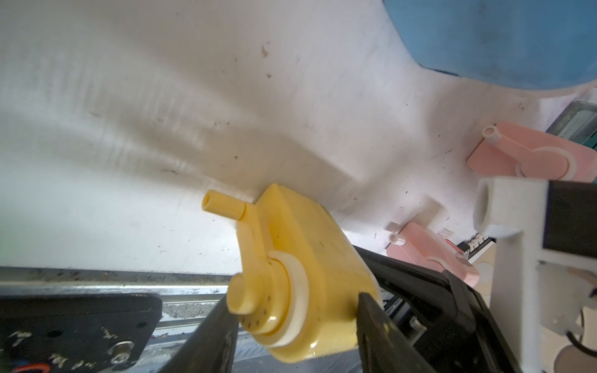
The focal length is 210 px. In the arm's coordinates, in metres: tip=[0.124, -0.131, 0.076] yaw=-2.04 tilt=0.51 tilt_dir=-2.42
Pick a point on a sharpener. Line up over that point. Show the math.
Sharpener: pixel (303, 257)
Going straight down, the gripper lands at: (297, 303)
Gap right in the image ≈ 0.007 m
Gap up in the image ≈ 0.020 m
Image right, in the arm's axes = (cos(yaw), sin(yaw)) = (cos(-2.04), sin(-2.04)) = (-0.452, -0.892)
Image up, in the arm's axes = (-sin(yaw), cos(yaw)) = (0.892, -0.452)
Move = gap right * image right + gap up * image up = 0.007 * (-0.452, -0.892) + 0.020 * (0.892, -0.452) = (0.015, -0.015) m
New position = tip + move = (0.124, -0.131) + (0.015, -0.015) = (0.139, -0.146) m
Length of the move = sqrt(0.015^2 + (-0.015)^2) = 0.021 m
Lined up before moving (within 0.02 m)? 0.021 >= 0.02, so no
